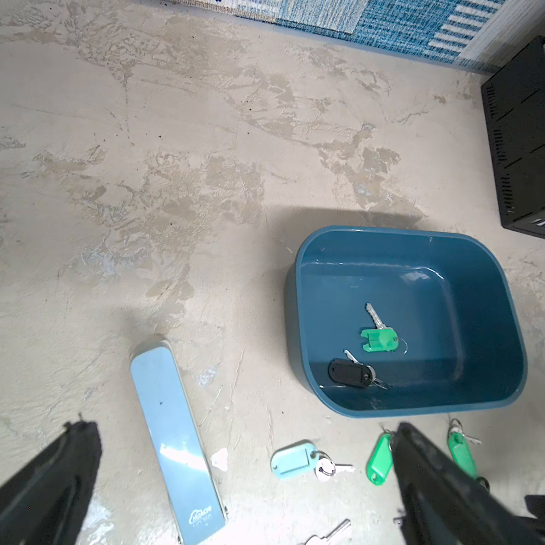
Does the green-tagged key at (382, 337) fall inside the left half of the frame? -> no
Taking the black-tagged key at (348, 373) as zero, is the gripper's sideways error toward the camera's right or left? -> left
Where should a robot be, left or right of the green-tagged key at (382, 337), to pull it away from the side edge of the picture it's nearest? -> left
